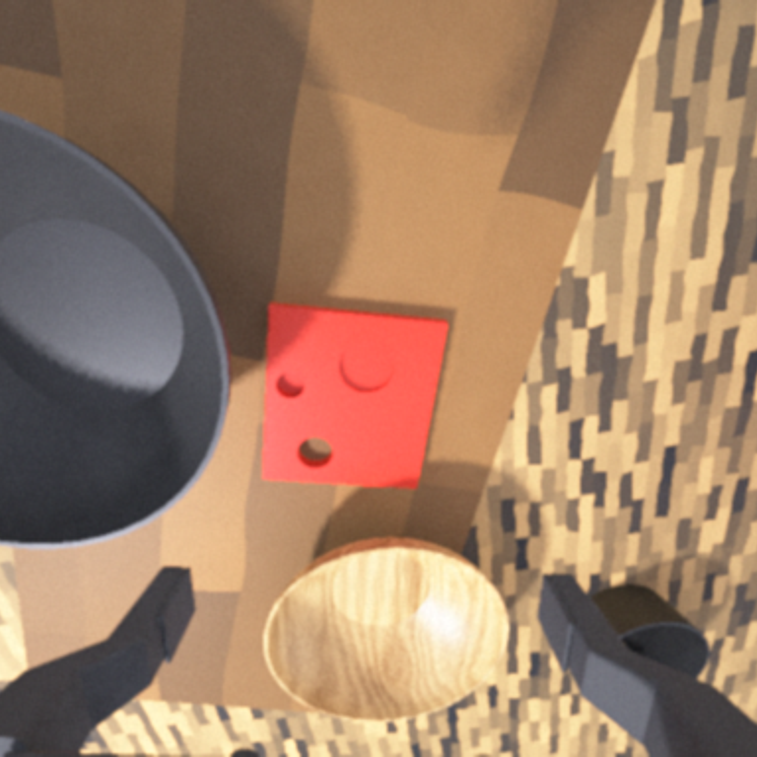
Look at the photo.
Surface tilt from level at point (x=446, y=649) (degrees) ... 42
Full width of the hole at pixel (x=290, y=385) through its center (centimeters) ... 1.6
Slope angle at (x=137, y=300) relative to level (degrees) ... 0
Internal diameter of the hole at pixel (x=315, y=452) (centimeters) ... 2.2
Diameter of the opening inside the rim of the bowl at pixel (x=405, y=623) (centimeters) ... 14.8
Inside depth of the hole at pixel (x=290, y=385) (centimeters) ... 0.7
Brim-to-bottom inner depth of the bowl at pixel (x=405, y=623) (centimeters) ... 4.1
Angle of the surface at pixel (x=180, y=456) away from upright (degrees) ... 24
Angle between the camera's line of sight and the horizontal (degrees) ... 68
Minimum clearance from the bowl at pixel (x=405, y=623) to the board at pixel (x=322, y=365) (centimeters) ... 2.9
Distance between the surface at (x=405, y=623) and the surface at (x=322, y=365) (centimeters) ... 21.1
